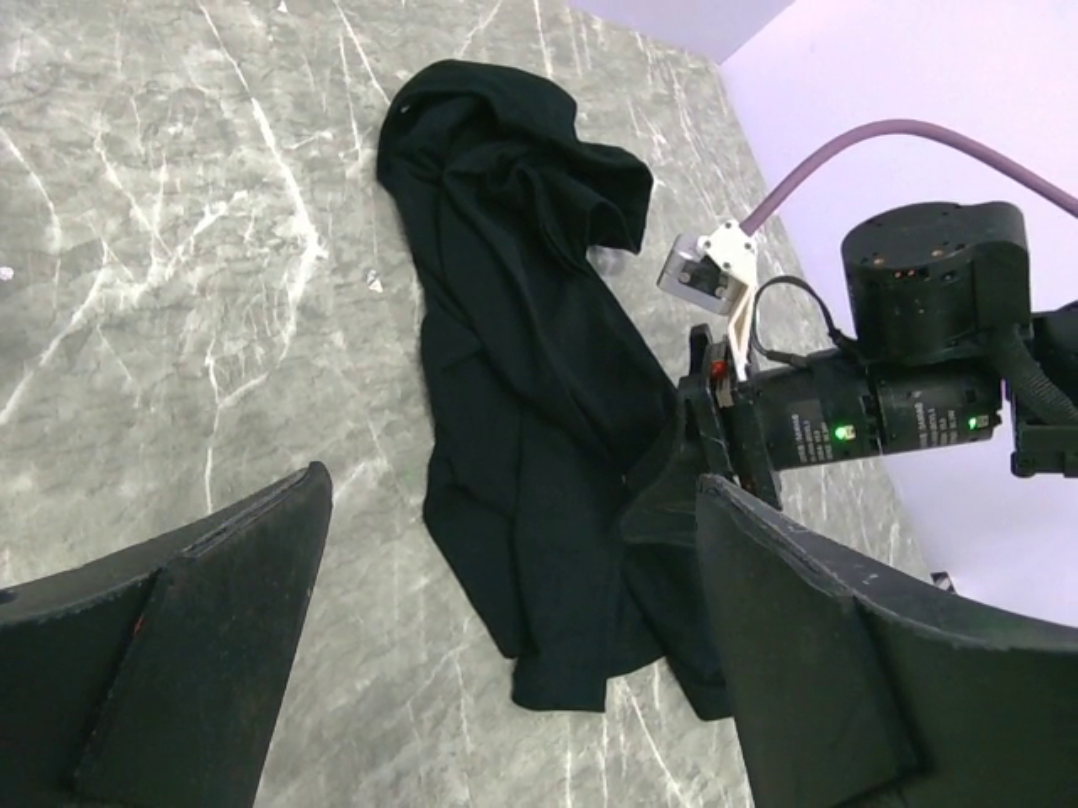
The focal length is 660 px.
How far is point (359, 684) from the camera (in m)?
0.316
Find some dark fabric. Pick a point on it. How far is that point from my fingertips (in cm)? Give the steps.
Where the fingertips would meet: pixel (510, 486), depth ≈ 14.9 cm
Dark fabric: pixel (551, 396), depth ≈ 40.2 cm
Forward = object depth - fingertip depth = 40.2 - 14.9 = 25.3 cm
Right of the fingertips ≈ 1.5 cm
Down from the fingertips ≈ -2.5 cm
Distance = √(forward² + right² + down²) = √(25.3² + 1.5² + (-2.5)²) = 25.5 cm
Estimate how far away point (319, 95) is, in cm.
41.5
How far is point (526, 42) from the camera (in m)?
0.582
